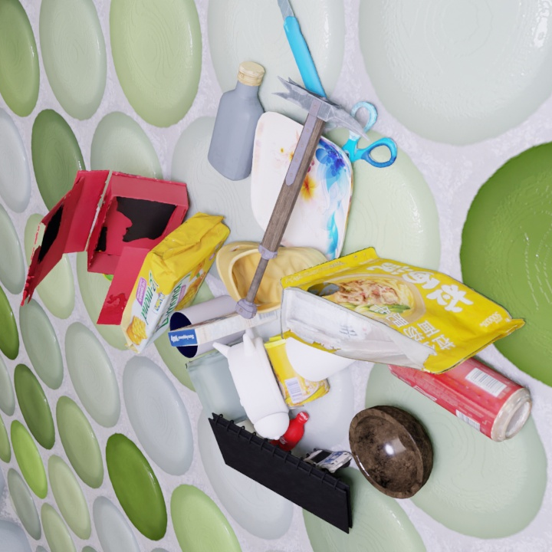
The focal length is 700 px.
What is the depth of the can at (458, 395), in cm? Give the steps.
Endpoints: (392, 365), (508, 439)
True span ≈ 15.7 cm
Span in pixels = √((508 - 392)² + (439 - 365)²) = 138 px
Distance = focal length × true span / span in pixels = 700 × 15.7 / 138 = 79.6 cm
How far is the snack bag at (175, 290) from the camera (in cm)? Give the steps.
Endpoints: (208, 214), (130, 349)
True span ≈ 25.1 cm
Span in pixels = √((208 - 130)² + (349 - 214)²) = 156 px
Distance = focal length × true span / span in pixels = 700 × 25.1 / 156 = 112.6 cm
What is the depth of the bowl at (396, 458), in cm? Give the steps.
Endpoints: (391, 405), (391, 497)
True span ≈ 11.8 cm
Span in pixels = 497 - 405 = 92 px
Distance = focal length × true span / span in pixels = 700 × 11.8 / 92 = 89.8 cm
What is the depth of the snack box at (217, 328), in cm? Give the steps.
Endpoints: (170, 342), (278, 313)
True span ≈ 16.9 cm
Span in pixels = √((278 - 170)² + (342 - 313)²) = 112 px
Distance = focal length × true span / span in pixels = 700 × 16.9 / 112 = 105.6 cm
